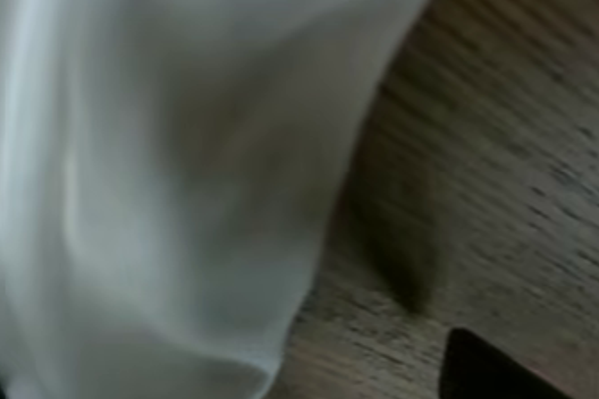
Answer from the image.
Query: Give the fingertip-relative position of the fabric located at [29, 36], gripper frame. In centimeters, please.
Result: 2.5 centimeters left / 5.3 centimeters up / 0.0 centimeters back
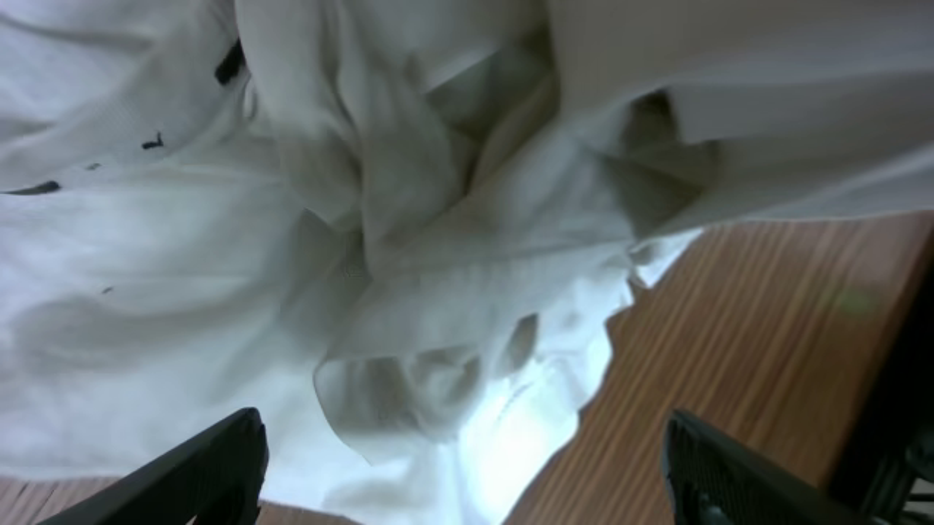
Query: Give the fingertip-relative position of the fabric located at [345, 235], gripper frame. In centimeters, please.
Result: 3.8 centimeters left / 1.5 centimeters up / 6.6 centimeters forward
